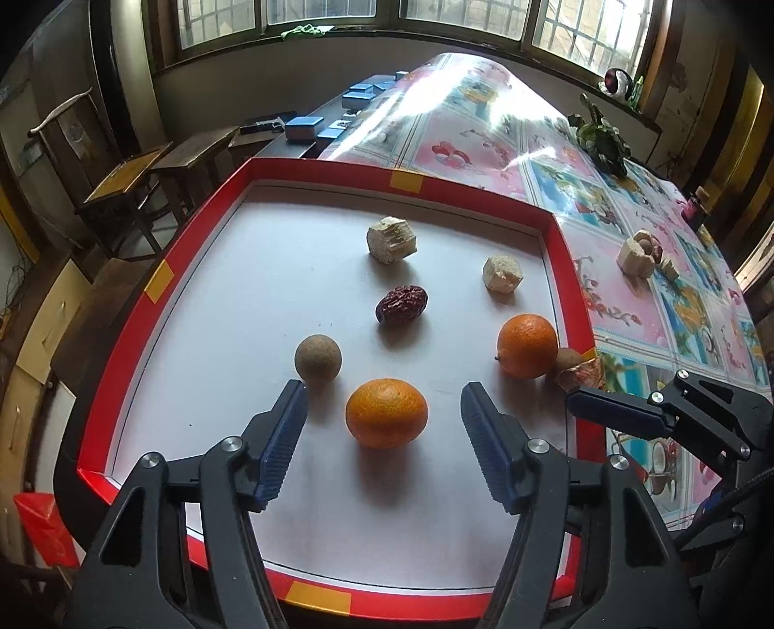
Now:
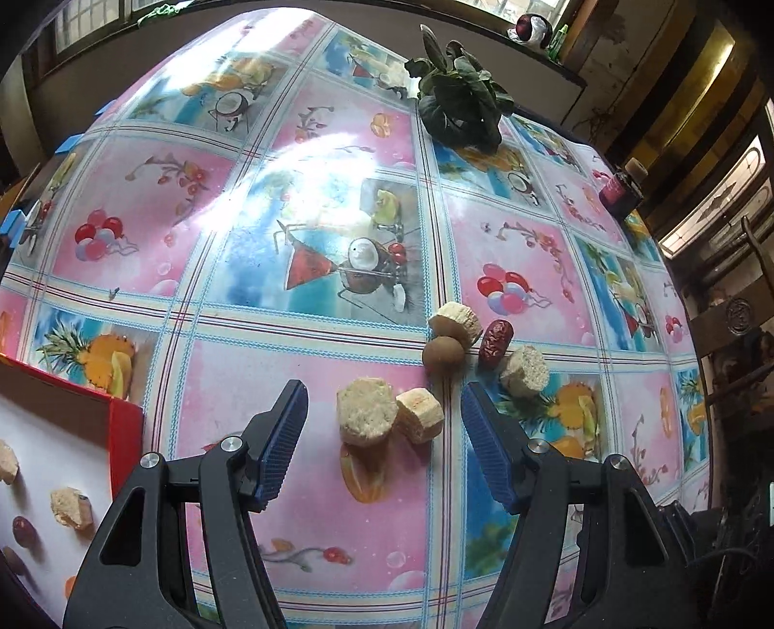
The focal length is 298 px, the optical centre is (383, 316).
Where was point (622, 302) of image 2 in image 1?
[702, 268]
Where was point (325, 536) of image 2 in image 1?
[629, 309]
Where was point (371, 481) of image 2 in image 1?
[635, 290]
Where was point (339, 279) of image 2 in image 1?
[595, 216]
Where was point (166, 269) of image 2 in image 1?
[513, 188]
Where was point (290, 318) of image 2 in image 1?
[585, 224]
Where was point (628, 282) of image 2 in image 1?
[703, 261]
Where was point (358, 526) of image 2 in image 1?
[637, 308]
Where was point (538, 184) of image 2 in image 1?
[649, 201]
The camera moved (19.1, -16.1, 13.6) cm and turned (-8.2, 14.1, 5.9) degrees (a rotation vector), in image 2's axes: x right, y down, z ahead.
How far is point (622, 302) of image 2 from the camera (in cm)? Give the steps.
Match in image 1: (702, 268)
Lens distortion: too large to triangulate
Depth ≈ 23.6 cm
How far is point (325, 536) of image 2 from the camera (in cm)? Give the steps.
Match in image 1: (629, 309)
Lens distortion: too large to triangulate
Depth ≈ 11.0 cm
